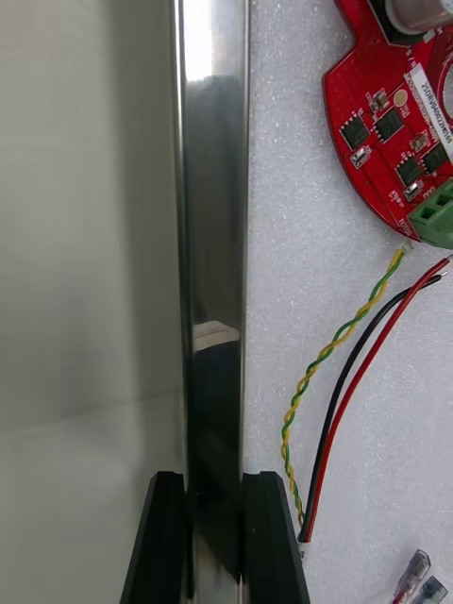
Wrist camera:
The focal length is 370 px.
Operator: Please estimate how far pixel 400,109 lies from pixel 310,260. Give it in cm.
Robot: 4.8 centimetres.
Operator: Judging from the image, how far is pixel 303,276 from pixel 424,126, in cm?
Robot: 5.4 centimetres.
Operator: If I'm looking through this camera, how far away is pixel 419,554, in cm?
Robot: 16.6 centimetres.
